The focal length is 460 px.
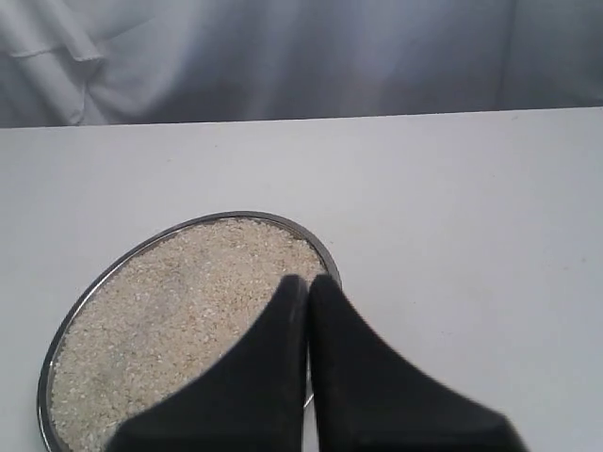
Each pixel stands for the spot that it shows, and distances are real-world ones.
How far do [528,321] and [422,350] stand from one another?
78 mm

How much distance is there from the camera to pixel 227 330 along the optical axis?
341 millimetres

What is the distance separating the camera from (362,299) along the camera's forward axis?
1.235ft

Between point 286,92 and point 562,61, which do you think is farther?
point 286,92

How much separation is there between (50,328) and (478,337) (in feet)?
1.212

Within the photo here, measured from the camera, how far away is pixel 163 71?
859 mm

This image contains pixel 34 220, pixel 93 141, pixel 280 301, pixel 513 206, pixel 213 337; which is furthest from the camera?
pixel 93 141

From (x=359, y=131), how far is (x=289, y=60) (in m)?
0.268

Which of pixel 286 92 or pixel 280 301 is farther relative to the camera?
pixel 286 92

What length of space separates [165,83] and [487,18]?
1.843 feet

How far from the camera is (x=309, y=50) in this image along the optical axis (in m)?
0.743

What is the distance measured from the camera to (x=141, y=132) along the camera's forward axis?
2.234ft

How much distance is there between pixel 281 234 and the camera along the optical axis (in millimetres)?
405

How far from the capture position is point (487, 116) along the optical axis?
52.6 centimetres

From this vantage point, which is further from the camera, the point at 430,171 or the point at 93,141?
the point at 93,141

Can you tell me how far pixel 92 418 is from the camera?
1.019ft

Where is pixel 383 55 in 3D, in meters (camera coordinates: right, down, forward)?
(0.125, -0.231, 0.706)

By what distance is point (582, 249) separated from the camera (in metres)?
0.369

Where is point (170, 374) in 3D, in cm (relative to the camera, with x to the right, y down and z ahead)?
(-9.0, 11.5, 32.1)

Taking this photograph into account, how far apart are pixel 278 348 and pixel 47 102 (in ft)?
3.307

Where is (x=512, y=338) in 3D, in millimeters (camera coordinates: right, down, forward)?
(147, 91, 326)

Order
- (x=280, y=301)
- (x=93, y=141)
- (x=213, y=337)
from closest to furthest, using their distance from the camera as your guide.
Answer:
(x=280, y=301), (x=213, y=337), (x=93, y=141)

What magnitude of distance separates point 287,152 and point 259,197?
3.25 inches
